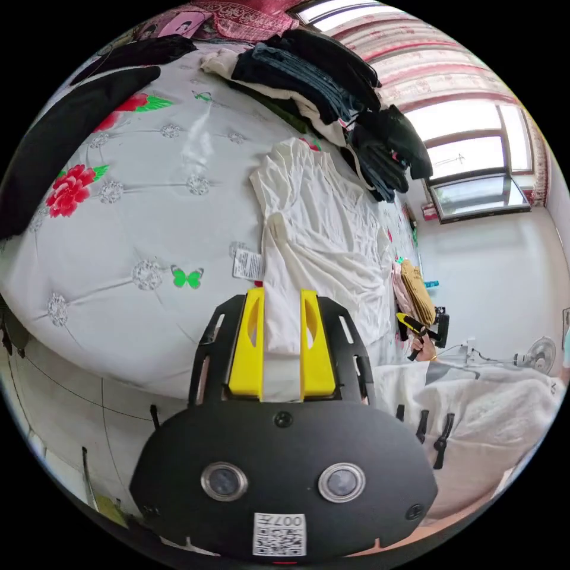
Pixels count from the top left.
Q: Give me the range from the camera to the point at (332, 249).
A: About 326 mm.
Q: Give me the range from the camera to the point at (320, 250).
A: About 302 mm.
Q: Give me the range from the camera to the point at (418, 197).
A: About 1401 mm.
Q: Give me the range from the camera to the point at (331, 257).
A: About 324 mm.
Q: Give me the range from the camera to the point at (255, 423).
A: About 44 mm.
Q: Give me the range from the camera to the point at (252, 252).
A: About 215 mm.
